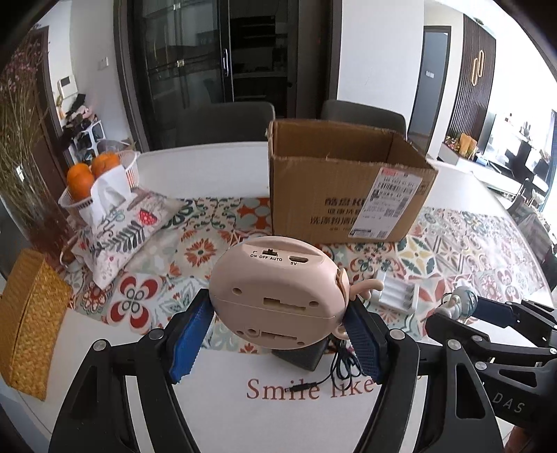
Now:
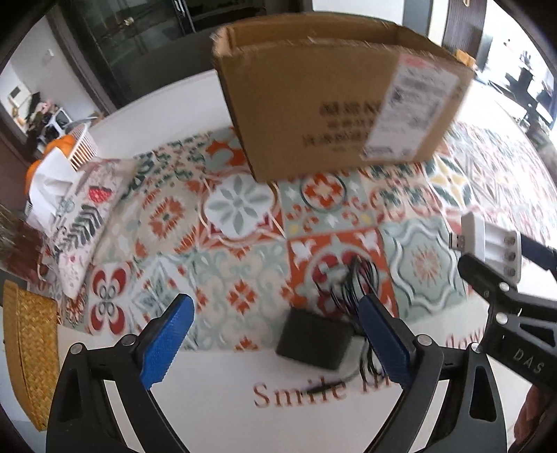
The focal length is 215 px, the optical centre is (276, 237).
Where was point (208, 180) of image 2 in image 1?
[237, 234]
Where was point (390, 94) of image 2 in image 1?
[371, 194]
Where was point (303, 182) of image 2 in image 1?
hidden
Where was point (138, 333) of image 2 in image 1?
[162, 328]
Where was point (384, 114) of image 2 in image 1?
[367, 207]
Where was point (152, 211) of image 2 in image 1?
[189, 245]
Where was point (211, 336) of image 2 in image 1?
[222, 340]
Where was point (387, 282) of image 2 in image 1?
hidden
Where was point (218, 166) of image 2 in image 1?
[245, 225]
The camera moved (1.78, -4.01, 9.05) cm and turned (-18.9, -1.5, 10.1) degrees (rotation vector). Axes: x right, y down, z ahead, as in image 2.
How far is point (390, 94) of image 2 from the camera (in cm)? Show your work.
Same point in image 1: (371, 194)
Lens distortion: too large to triangulate
Depth ≈ 12.8 cm
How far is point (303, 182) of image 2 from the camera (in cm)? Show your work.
Same point in image 1: hidden, so can't triangulate
Depth ≈ 22.9 cm
